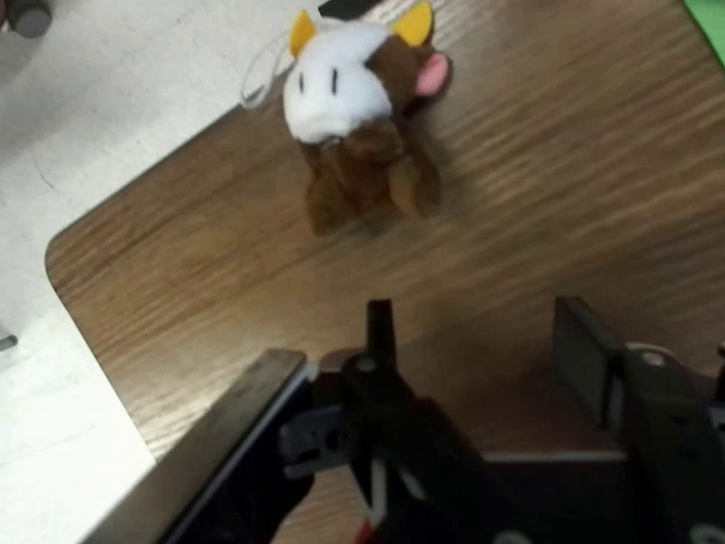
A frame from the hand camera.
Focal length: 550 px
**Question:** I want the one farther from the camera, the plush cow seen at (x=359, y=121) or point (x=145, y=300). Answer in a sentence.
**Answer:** That's point (x=145, y=300).

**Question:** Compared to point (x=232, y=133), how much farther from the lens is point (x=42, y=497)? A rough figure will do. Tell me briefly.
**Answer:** 118 cm behind.

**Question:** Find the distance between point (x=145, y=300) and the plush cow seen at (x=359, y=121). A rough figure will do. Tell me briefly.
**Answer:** Roughly 14 cm.

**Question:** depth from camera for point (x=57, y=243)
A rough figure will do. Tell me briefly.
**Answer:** Roughly 25 cm.

